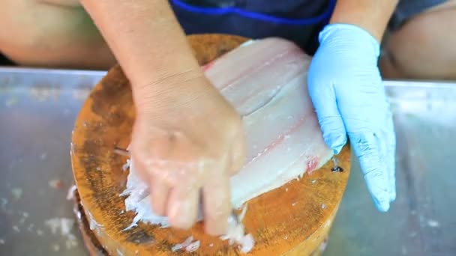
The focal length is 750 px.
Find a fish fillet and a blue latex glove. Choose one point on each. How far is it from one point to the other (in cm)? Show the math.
Fish fillet: pixel (263, 122), depth ≈ 75.8 cm
Blue latex glove: pixel (355, 105), depth ≈ 75.8 cm
Gap across the image ≈ 9.4 cm
Depth gap = 75.8 - 75.8 = 0.0 cm
Distance = √(gap across the image² + depth gap²) = √(9.4² + 0.0²) = 9.4 cm
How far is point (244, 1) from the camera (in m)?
0.93
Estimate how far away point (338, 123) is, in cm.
75.5
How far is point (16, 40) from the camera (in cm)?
90.3
